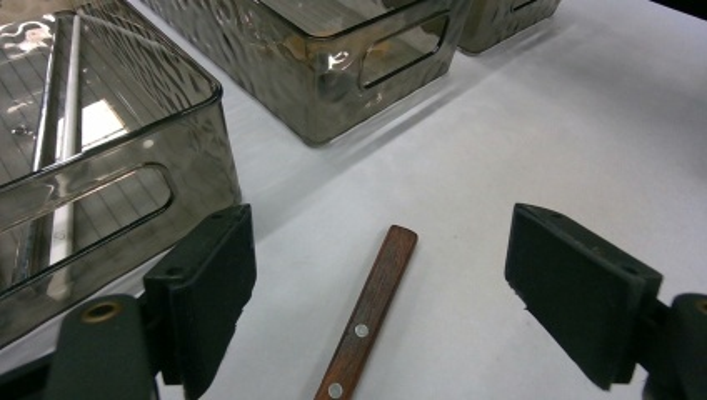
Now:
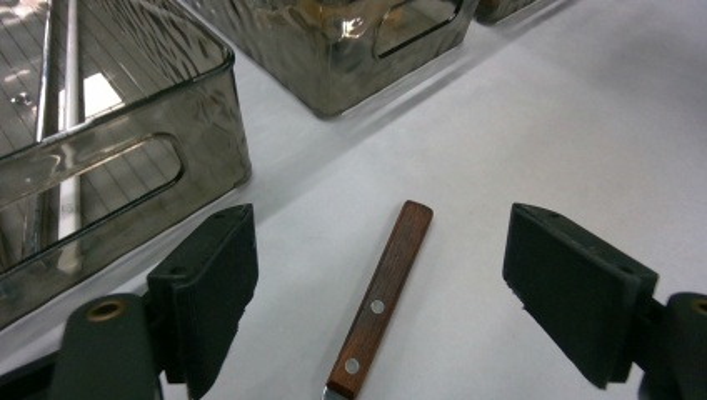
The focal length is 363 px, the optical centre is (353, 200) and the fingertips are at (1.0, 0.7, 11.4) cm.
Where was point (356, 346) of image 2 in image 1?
[340, 370]
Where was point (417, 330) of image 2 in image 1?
[402, 354]
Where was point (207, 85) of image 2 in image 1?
[198, 116]
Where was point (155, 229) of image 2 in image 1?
[146, 254]
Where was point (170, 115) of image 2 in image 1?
[162, 145]
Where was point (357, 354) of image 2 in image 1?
[341, 378]
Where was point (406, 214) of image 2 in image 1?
[391, 238]
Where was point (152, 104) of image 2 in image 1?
[144, 135]
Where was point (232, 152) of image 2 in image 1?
[222, 179]
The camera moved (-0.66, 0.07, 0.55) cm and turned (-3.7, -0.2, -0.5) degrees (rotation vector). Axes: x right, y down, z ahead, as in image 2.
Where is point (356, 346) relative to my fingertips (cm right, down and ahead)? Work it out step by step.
Same point in image 1: (340, 370)
Lens distortion: small
With the camera's turn undone = (340, 370) rotated by (3.7, 0.2, 0.5) degrees = (340, 342)
Shift in x = 340 − 356 = -16 px
Pixels from centre = 340 − 353 = -13 px
Depth = (focal length × move right − pixels from centre × move ahead) ÷ shift = (363 × (-0.66) − (-13) × 0.55) ÷ (-16) = (-239.58 − (-7.15)) ÷ (-16) = -232.43 ÷ (-16) = 14.5 cm
Right of the camera = (x − centre x) × depth ÷ focal length = (356 − 353) × 14.5 ÷ 363 = 0.1 cm
Down from the camera = (y − centre y) × depth ÷ focal length = (346 − 200) × 14.5 ÷ 363 = 5.8 cm
From the fingertips = (right, down, depth) − fingertips = (0.1, 5.8, 14.5) − (1.0, 0.7, 11.4) = (-0.9, 5.1, 3.1) cm
Would closing now pinch that exact spot? no
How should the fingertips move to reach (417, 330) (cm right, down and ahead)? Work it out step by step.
Same point in image 1: (402, 354)
Lens distortion: small
With the camera's turn undone = (402, 354) rotated by (3.7, 0.2, 0.5) degrees = (401, 328)
Shift in x = 401 − 417 = -16 px
Pixels from centre = 401 − 353 = 48 px
Depth = (focal length × move right − pixels from centre × move ahead) ÷ shift = (363 × (-0.66) − 48 × 0.55) ÷ (-16) = (-239.58 − 26.4) ÷ (-16) = -265.98 ÷ (-16) = 16.6 cm
Right of the camera = (x − centre x) × depth ÷ focal length = (417 − 353) × 16.6 ÷ 363 = 2.9 cm
Down from the camera = (y − centre y) × depth ÷ focal length = (330 − 200) × 16.6 ÷ 363 = 5.9 cm
From the fingertips = (right, down, depth) − fingertips = (2.9, 5.9, 16.6) − (1.0, 0.7, 11.4) = (1.9, 5.2, 5.2) cm
Would closing now pinch that exact spot? no
